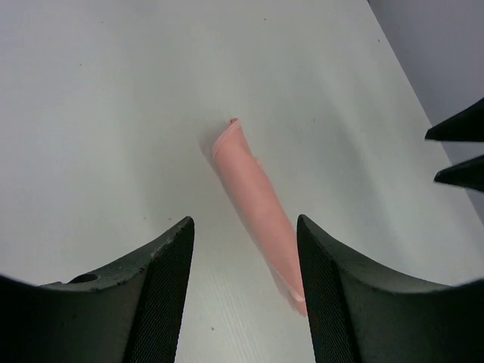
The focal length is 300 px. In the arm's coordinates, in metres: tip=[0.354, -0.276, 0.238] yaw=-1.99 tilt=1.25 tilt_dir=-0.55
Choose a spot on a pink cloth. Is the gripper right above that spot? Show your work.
Pink cloth: pixel (247, 181)
Spot straight below the gripper: (176, 259)
Gap right in the image ≈ 0.076 m
Gap up in the image ≈ 0.094 m
Image right, in the arm's axes = (cos(yaw), sin(yaw)) = (cos(-1.99), sin(-1.99)) = (-0.407, -0.913)
Image up, in the arm's axes = (-sin(yaw), cos(yaw)) = (0.913, -0.407)
Move = gap right * image right + gap up * image up = 0.076 * (-0.407, -0.913) + 0.094 * (0.913, -0.407) = (0.055, -0.108) m
Goal = tip + move = (0.354, -0.276) + (0.055, -0.108) = (0.409, -0.384) m
Distance to move = sqrt(0.055^2 + (-0.108)^2) = 0.121 m
Lined up (within 0.02 m)? 0.121 >= 0.02, so no
